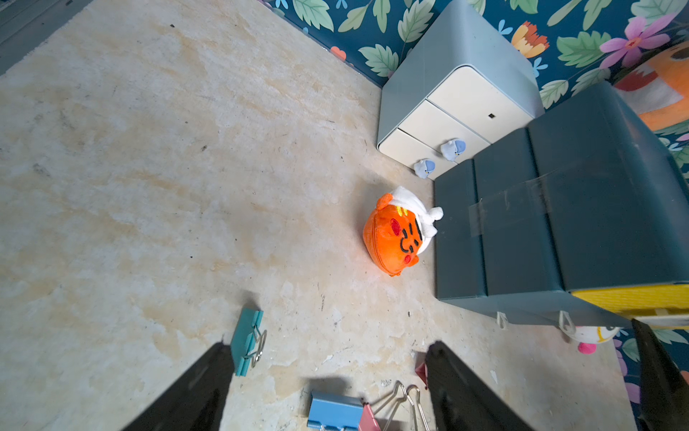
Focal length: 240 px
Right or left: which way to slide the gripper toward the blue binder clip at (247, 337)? Left
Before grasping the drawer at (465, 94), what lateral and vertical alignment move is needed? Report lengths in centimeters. 16.0 cm right / 8.0 cm up
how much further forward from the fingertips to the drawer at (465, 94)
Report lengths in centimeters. Roughly 26.2 cm
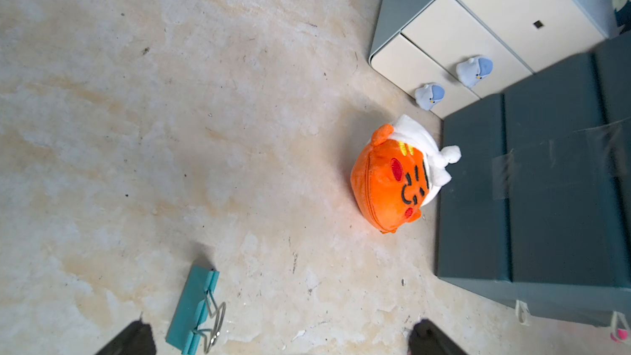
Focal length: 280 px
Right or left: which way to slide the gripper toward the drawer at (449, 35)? Right
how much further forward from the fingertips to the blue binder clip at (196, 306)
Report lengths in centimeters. Roughly 7.3 cm
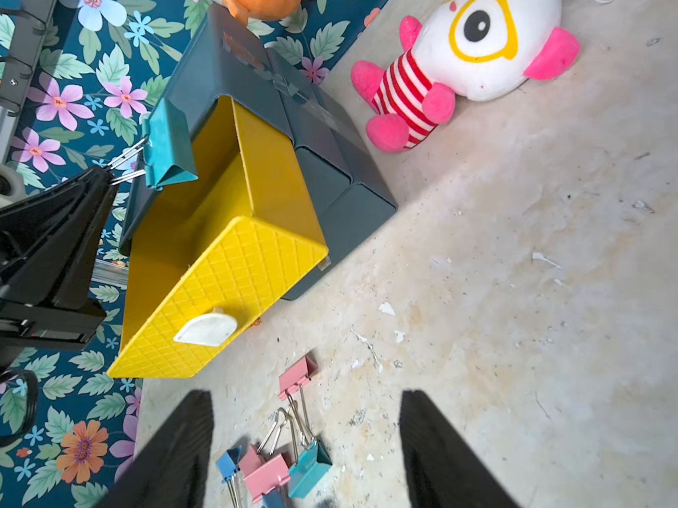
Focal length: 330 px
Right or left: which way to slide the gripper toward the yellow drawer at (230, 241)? Left
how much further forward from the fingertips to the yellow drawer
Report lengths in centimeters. Roughly 9.2 cm
